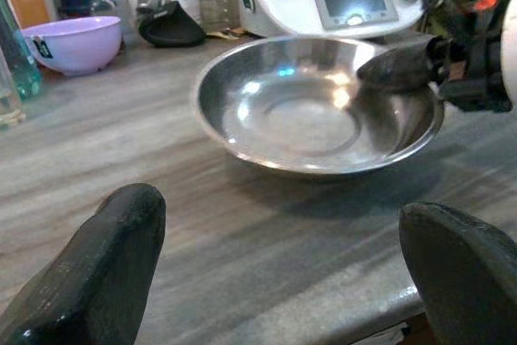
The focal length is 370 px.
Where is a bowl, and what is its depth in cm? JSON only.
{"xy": [284, 100], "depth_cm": 29.3}
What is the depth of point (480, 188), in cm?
21.4
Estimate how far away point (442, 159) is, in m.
0.24
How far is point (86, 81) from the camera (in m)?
0.48
